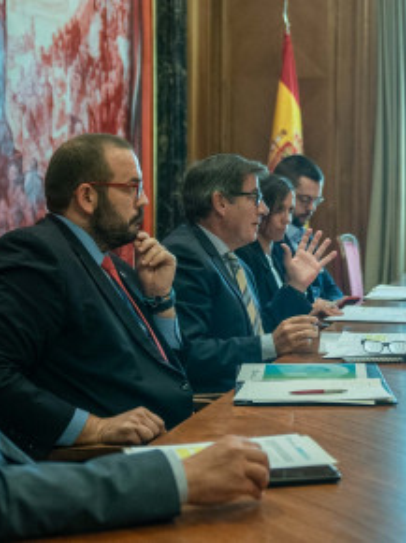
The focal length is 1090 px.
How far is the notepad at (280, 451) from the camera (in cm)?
167.6
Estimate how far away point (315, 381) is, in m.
2.314
